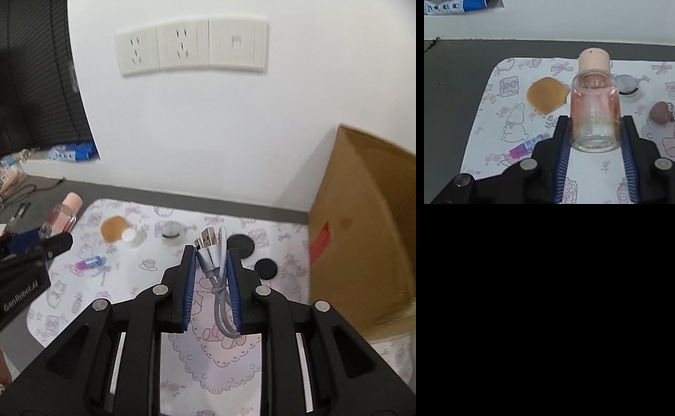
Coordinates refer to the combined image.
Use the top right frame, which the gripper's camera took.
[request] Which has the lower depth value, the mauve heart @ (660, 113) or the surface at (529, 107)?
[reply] mauve heart @ (660, 113)
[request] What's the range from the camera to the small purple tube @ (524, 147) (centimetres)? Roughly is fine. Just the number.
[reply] 32
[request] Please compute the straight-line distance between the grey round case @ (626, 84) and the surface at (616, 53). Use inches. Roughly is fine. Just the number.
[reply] 3
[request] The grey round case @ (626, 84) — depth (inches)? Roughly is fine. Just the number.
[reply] 14
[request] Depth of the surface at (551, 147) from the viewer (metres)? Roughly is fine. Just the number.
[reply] 0.10
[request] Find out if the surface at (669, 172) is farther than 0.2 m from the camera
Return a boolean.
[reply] false
